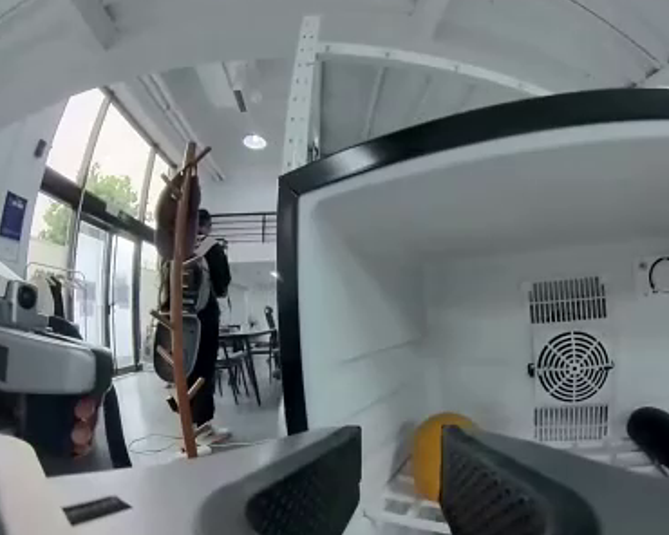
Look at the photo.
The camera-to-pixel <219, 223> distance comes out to 6.765 meters.
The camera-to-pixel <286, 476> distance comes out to 0.062 meters.
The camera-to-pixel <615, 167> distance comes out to 0.095 meters.
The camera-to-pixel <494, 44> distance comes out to 1.307 meters.
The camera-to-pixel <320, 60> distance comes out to 0.666 meters.
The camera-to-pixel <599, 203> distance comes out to 0.133 meters.
